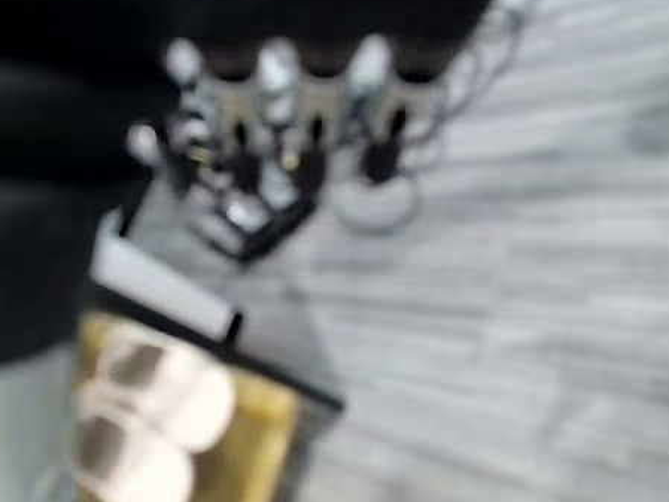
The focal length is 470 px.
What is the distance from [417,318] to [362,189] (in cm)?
35.9

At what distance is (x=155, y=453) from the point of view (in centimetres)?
54.0

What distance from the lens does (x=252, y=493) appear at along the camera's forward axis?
0.701 meters

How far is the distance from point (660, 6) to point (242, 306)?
1001 mm

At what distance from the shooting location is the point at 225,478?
727 mm

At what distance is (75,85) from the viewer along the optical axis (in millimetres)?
63

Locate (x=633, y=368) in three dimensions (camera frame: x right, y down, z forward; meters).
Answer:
(0.389, 0.156, 0.653)

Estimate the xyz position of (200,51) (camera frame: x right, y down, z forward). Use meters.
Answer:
(-0.028, -0.042, 0.098)

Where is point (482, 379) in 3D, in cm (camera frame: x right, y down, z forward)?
(22.5, 19.8, 74.1)

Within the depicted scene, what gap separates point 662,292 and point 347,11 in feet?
2.448

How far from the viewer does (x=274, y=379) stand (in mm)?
652

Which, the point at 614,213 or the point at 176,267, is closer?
the point at 614,213

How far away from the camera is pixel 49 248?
0.302 feet

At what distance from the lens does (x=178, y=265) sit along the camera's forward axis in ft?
4.338

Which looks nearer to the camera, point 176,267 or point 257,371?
point 257,371

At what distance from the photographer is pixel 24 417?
10.7 centimetres

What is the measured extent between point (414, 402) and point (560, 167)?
475 millimetres

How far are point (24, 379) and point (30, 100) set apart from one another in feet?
0.227

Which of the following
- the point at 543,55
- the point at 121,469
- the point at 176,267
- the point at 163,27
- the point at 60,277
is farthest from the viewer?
the point at 176,267

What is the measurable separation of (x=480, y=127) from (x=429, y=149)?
0.344ft

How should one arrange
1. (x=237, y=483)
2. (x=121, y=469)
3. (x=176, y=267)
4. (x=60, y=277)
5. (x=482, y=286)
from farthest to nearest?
(x=176, y=267) > (x=482, y=286) > (x=237, y=483) > (x=121, y=469) > (x=60, y=277)

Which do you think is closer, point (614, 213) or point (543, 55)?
point (614, 213)

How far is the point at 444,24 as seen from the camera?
0.341 ft
